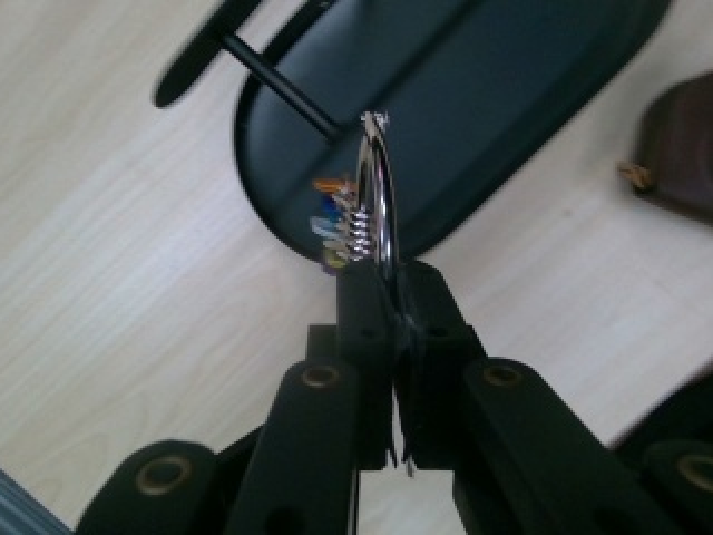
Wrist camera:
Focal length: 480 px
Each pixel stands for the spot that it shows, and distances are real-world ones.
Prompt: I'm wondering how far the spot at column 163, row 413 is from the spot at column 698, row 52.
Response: roughly 0.423m

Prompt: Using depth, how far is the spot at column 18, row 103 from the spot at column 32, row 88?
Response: roughly 0.013m

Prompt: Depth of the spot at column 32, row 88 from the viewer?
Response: roughly 0.286m

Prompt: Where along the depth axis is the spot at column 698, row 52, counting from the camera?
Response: roughly 0.314m

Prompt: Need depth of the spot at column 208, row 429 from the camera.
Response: roughly 0.330m

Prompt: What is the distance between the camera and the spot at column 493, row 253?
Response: roughly 0.325m

